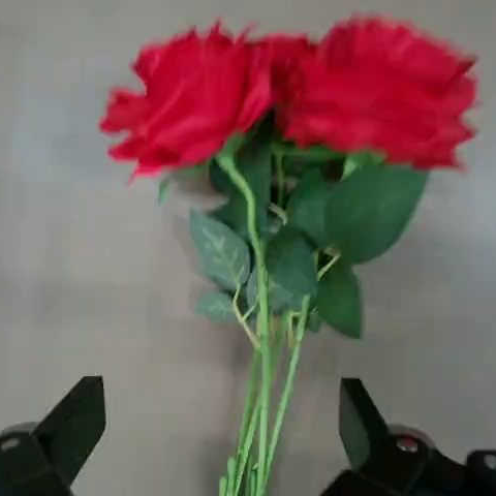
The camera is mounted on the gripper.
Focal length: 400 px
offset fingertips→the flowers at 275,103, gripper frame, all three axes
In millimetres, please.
right: 22 millimeters; up: 118 millimeters; forward: 54 millimeters
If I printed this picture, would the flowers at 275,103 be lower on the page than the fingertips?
no
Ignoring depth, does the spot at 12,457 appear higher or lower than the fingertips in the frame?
lower
